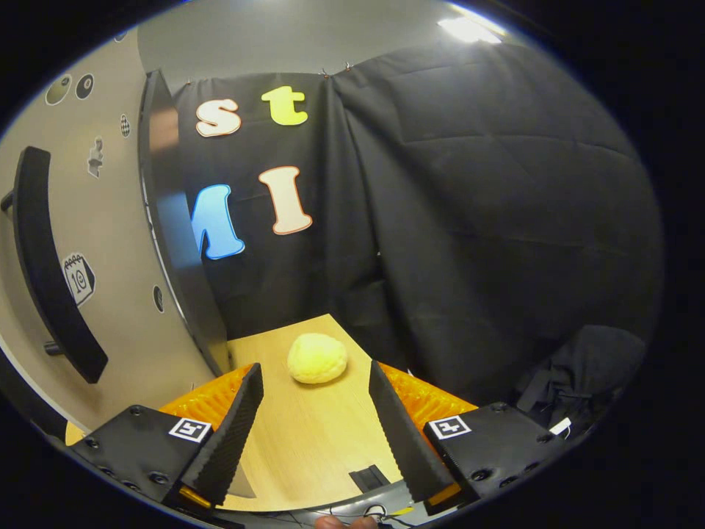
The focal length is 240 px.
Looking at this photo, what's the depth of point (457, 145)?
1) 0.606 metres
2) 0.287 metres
1
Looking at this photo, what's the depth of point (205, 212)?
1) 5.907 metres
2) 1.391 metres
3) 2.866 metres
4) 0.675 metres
4
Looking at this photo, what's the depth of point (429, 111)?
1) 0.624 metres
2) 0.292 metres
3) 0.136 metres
1
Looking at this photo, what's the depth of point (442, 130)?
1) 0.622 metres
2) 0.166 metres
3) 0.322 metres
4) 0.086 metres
1
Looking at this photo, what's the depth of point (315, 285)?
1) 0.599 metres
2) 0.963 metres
2
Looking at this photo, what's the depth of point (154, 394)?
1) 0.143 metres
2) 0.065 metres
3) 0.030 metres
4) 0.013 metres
1
